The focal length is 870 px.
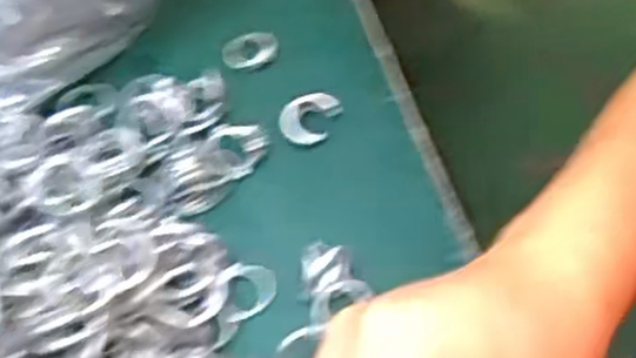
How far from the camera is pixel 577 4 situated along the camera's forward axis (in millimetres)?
1325

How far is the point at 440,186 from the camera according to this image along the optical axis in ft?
1.29

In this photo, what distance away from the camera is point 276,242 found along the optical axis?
39.6 centimetres

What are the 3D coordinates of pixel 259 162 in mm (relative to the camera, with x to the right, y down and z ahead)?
(-26, -8, 414)

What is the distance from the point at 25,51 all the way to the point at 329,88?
0.14 meters

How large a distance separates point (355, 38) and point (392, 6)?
878 millimetres

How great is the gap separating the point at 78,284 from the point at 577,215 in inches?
7.24

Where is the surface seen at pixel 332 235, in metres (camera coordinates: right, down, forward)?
(0.007, 0.025, 0.393)

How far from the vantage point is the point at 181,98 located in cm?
43.1

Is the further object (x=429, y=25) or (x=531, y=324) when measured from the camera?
(x=429, y=25)

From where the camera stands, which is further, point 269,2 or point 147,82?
point 269,2

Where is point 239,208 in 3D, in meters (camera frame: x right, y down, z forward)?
(-0.035, 0.013, 0.406)

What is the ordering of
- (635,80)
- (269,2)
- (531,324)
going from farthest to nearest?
(269,2)
(635,80)
(531,324)

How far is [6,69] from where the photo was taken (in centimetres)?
42.0

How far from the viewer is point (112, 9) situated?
0.44 metres

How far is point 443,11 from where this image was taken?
1321 millimetres

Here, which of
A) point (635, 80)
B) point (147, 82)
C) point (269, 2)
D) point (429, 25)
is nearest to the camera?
point (635, 80)

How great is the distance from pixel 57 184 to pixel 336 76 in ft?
0.45

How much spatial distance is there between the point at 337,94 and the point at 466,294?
0.21 m

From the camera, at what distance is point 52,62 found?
0.43 m

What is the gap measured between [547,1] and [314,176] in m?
1.03

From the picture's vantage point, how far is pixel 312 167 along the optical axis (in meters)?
0.41
